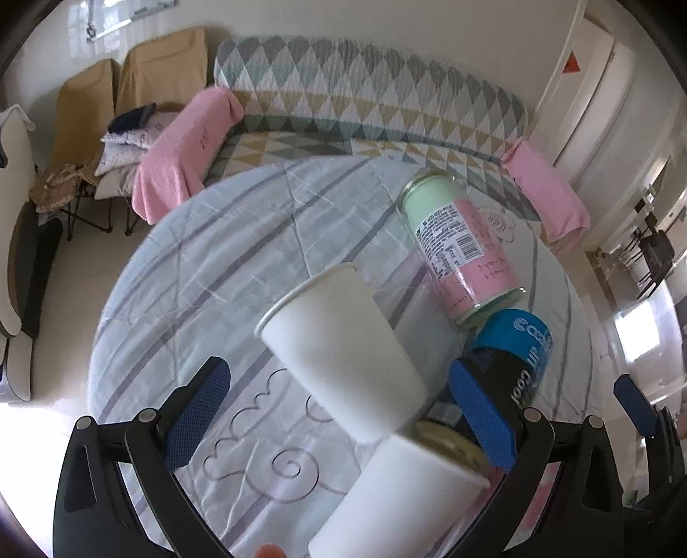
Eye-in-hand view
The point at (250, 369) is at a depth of 16.5 cm.
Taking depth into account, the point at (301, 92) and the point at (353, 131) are 28.9 cm apart.
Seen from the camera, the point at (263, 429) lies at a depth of 14.6 cm.
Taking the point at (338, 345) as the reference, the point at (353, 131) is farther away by 90.1 cm.
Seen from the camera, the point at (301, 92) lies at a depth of 87.5 cm.
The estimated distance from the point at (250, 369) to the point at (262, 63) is 114.0 cm.
